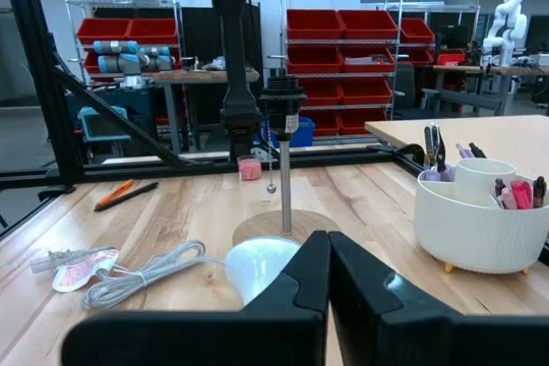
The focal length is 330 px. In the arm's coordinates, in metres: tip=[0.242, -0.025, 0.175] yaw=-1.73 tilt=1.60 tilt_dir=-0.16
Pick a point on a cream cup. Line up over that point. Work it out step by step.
Cream cup: at (483, 218)
Spot straight below the gripper: below the picture
Error right in the picture: about 0.178 m
Error up in the picture: about 0.212 m
Picture right, in the arm's axes = (cos(yaw), sin(yaw)) = (cos(-1.73), sin(-1.73)) = (-0.159, -0.987)
Picture up, in the arm's axes = (-sin(yaw), cos(yaw)) = (0.987, -0.159)
Move = error right * picture right + error up * picture up = 0.178 * (-0.159, -0.987) + 0.212 * (0.987, -0.159) = (0.181, -0.209) m
Target = tip + move = (0.242, -0.025) + (0.181, -0.209) = (0.423, -0.234) m
Length of the move = sqrt(0.181^2 + (-0.209)^2) = 0.276 m
Lined up before the move (within 0.02 m)? 0.276 >= 0.02, so no
